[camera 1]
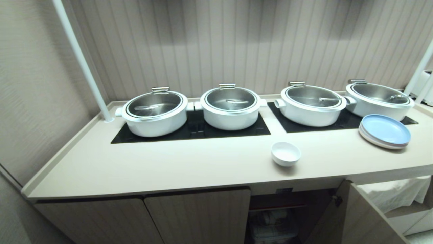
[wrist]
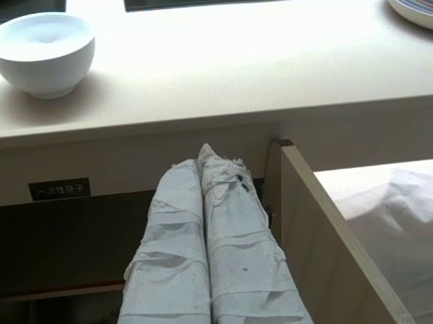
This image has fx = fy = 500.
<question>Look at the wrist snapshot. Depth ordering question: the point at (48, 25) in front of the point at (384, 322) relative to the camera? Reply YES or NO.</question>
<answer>NO</answer>
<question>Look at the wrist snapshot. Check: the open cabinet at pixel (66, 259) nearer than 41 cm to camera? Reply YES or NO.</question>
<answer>NO</answer>
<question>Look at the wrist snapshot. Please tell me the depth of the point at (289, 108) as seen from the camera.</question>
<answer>54.3 cm</answer>
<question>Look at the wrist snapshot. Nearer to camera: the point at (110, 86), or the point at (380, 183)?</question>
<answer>the point at (110, 86)</answer>
